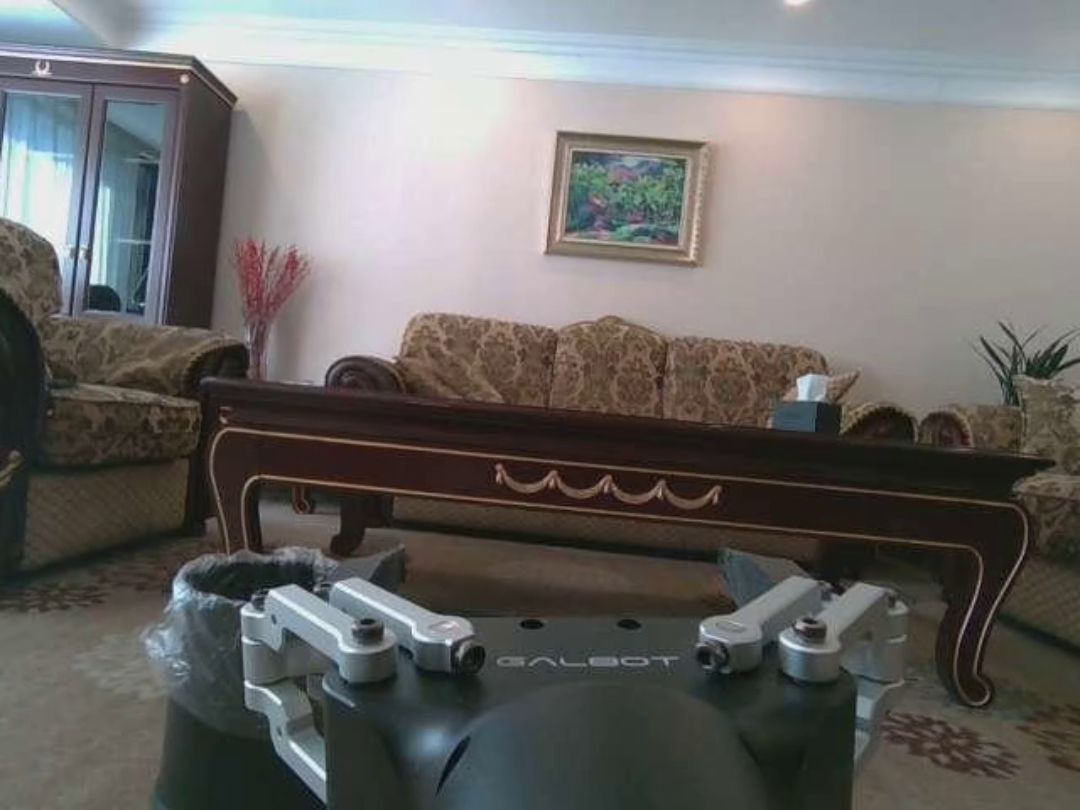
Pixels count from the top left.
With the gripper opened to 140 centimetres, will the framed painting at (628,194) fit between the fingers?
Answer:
yep
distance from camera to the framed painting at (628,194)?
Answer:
3402 millimetres or so.
